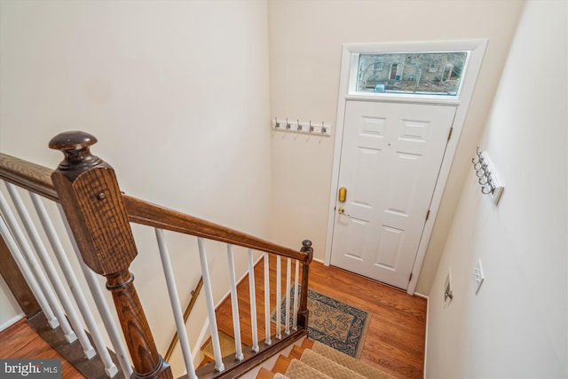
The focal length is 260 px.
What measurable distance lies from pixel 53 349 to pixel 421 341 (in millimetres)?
2752

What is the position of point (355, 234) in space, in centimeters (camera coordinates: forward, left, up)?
(295, -83, -52)

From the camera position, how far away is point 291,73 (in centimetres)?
255

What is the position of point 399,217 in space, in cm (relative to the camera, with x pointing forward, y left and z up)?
(262, -119, -28)

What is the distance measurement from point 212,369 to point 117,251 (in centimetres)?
80

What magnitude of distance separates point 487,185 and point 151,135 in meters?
2.09

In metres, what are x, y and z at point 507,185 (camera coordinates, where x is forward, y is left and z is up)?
(1.26, -1.10, 0.02)

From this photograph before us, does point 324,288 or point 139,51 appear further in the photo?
point 324,288

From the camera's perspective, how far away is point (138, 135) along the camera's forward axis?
1.55 metres

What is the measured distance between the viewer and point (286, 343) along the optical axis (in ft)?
5.53

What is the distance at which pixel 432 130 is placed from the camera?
2.18 metres

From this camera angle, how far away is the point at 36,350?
94 centimetres

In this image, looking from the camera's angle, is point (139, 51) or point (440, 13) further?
point (440, 13)

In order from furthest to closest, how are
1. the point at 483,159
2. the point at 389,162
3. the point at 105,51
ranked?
the point at 389,162
the point at 483,159
the point at 105,51

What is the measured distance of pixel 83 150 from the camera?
1.38 feet

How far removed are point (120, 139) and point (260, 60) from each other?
5.25 feet

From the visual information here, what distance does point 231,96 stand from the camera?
2.25m

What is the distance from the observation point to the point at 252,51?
2.38 meters

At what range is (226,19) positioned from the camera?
203 centimetres

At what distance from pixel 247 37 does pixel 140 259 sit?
6.60 ft

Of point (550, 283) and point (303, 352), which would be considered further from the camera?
point (303, 352)

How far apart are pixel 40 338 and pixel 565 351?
169 cm

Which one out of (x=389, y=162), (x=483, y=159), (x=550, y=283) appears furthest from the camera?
(x=389, y=162)
